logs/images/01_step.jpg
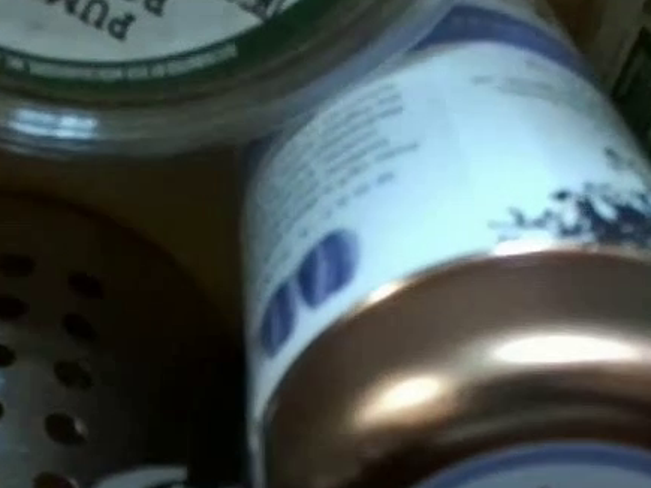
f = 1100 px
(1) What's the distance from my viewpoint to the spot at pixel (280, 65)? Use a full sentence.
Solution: Measured from the camera, the spot at pixel (280, 65) is 16.2 cm away.
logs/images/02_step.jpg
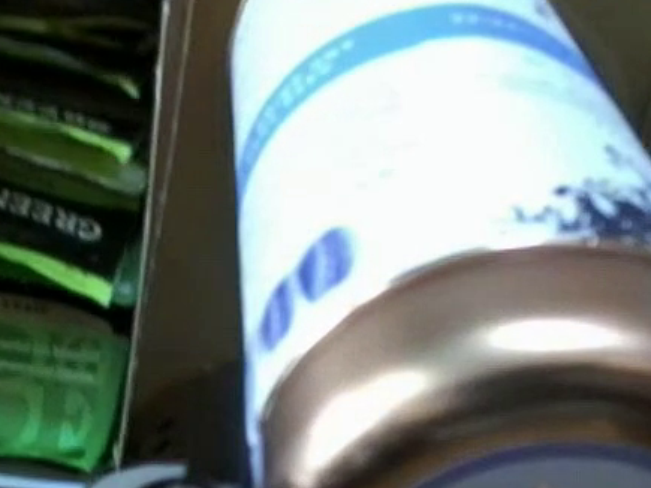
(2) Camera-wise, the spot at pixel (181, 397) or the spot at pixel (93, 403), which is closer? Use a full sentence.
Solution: Of the spot at pixel (181, 397) and the spot at pixel (93, 403), the one in front from the camera's view is the spot at pixel (93, 403).
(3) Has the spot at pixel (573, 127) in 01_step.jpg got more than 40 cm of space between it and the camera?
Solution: no
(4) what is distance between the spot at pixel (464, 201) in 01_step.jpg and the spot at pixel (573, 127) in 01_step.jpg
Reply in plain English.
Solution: Straight-line distance, the spot at pixel (464, 201) in 01_step.jpg to the spot at pixel (573, 127) in 01_step.jpg: 2.6 cm.
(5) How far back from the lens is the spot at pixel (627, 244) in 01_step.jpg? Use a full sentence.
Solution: The distance between the camera and the spot at pixel (627, 244) in 01_step.jpg comes out to 12.5 cm.
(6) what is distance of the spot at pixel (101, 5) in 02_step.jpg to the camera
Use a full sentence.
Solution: The range from the camera to the spot at pixel (101, 5) in 02_step.jpg is 27.2 cm.
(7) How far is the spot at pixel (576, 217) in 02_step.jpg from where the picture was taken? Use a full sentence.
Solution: Relative to the camera, the spot at pixel (576, 217) in 02_step.jpg sits at a depth of 12.6 cm.
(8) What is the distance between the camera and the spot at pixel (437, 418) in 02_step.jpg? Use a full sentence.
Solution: The distance from the camera to the spot at pixel (437, 418) in 02_step.jpg is 11.1 cm.
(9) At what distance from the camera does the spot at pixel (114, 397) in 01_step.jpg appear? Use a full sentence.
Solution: Seen from the camera, the spot at pixel (114, 397) in 01_step.jpg lies at a depth of 20.1 cm.
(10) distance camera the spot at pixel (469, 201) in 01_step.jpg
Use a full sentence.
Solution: Judging by eye, the spot at pixel (469, 201) in 01_step.jpg is 13.0 cm from the camera.
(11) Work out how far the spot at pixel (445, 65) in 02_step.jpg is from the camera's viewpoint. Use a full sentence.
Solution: The camera is separated from the spot at pixel (445, 65) in 02_step.jpg by 15.7 cm.
